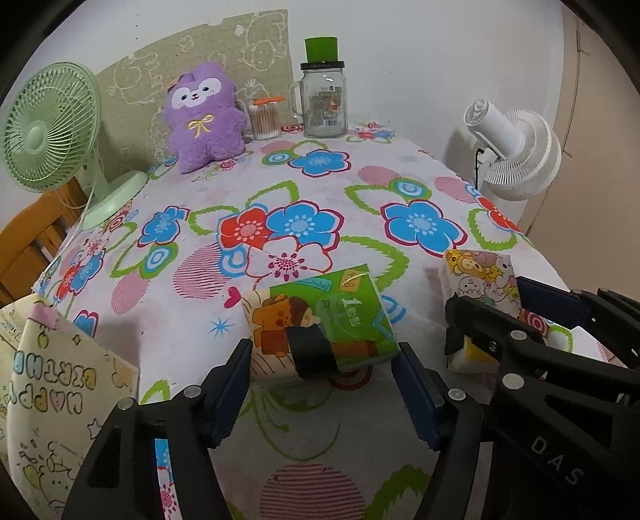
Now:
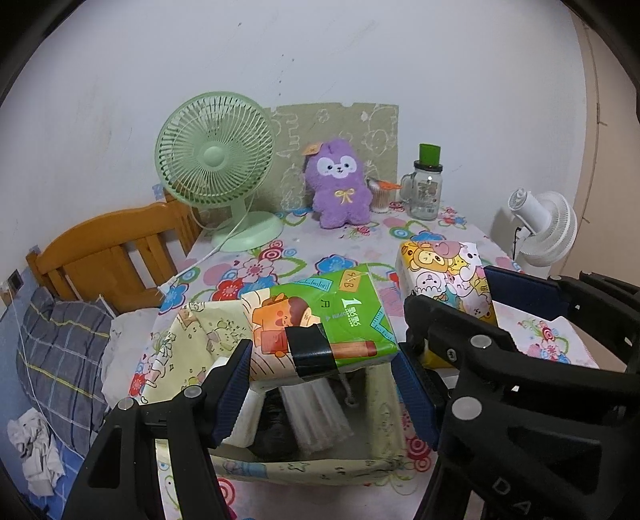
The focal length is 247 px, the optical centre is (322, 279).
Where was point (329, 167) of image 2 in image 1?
[183, 97]
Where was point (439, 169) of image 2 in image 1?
[338, 65]
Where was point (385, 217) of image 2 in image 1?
[268, 143]
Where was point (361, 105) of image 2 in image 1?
[233, 19]
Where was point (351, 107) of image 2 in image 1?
[221, 25]
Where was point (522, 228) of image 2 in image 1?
[485, 150]
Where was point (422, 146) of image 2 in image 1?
[309, 41]
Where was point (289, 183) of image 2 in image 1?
[159, 130]
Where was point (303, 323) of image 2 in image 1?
moved
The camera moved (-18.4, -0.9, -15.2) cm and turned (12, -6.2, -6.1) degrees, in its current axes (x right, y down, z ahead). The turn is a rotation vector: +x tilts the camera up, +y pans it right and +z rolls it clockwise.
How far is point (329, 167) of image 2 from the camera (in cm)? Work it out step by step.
Same point in image 1: (183, 97)
Lens distortion: too large to triangulate
Depth ≈ 51.5 cm
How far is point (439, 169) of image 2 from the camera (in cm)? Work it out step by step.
Same point in image 1: (338, 65)
Lens distortion: too large to triangulate
Depth ≈ 48.7 cm
